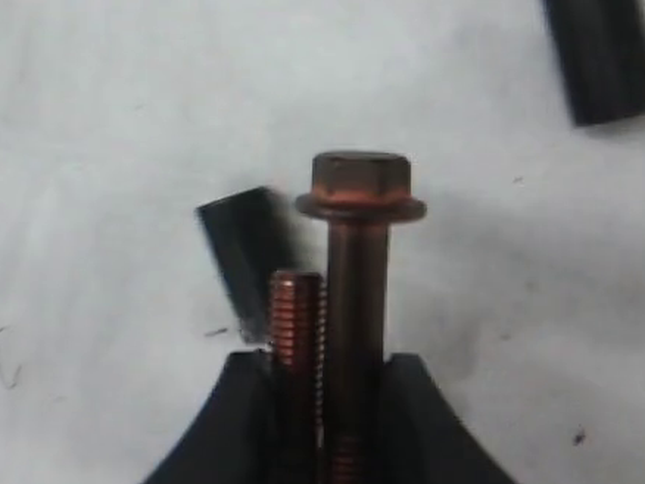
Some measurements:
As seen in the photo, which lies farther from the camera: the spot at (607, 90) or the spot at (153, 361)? the spot at (153, 361)
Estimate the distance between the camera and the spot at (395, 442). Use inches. around 4 in
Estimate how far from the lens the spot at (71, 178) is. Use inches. around 7 in
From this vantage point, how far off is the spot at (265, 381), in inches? around 4 in
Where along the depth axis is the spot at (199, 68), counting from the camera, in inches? around 7 in
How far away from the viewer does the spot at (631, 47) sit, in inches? around 6 in
